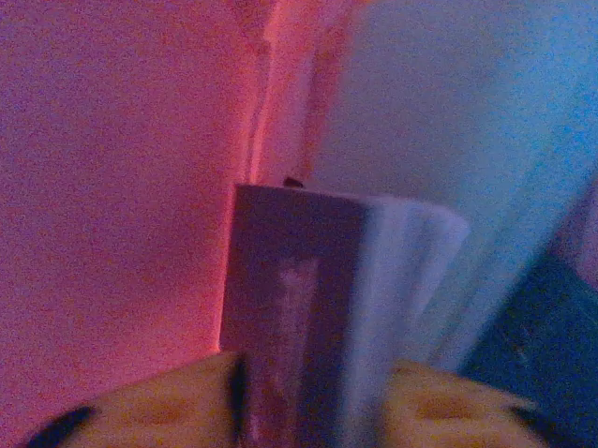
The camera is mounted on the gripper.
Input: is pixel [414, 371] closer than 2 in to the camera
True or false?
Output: False
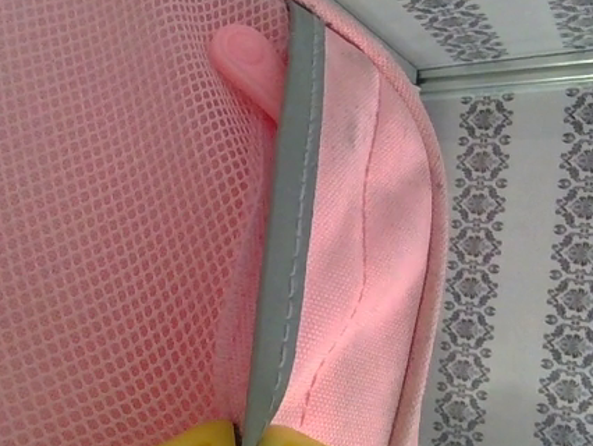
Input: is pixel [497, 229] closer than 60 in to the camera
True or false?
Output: True
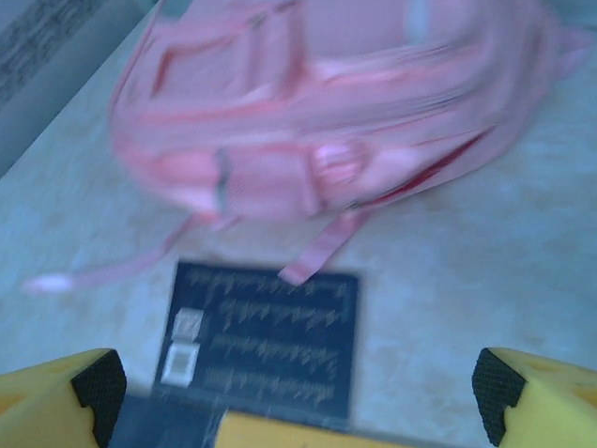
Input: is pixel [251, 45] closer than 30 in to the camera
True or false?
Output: True
